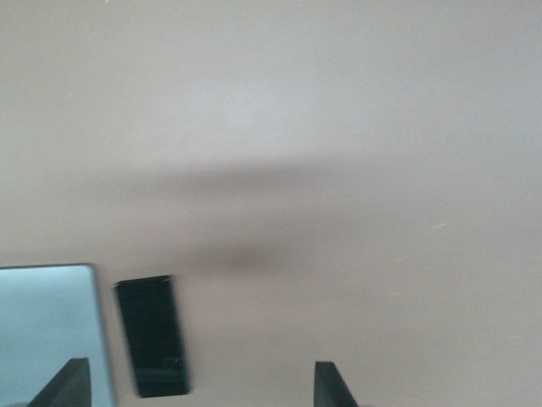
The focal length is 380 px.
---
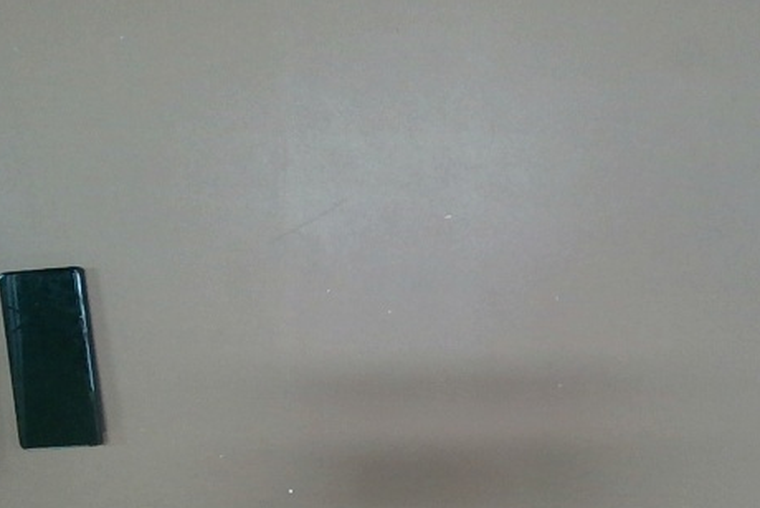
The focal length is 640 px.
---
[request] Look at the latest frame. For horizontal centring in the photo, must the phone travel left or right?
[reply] right
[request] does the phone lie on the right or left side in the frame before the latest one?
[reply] left
